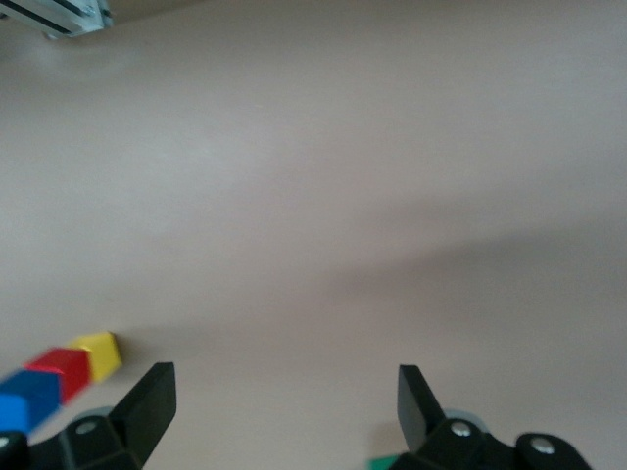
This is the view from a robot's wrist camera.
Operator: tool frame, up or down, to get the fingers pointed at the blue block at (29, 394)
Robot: down
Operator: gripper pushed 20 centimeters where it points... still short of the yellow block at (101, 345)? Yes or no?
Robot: yes
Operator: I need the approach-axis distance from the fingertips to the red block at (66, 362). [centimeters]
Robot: approx. 27.2 centimeters
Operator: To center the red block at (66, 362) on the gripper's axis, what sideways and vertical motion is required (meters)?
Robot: 0.283 meters left, 0.122 meters down
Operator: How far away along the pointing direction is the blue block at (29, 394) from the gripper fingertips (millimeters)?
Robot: approx. 217 millimeters
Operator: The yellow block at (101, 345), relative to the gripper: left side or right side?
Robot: left
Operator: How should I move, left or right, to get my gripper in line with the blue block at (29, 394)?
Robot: left
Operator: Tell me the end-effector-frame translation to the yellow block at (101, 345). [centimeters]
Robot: 27.4 centimeters left, 12.5 centimeters down, 33.1 centimeters forward
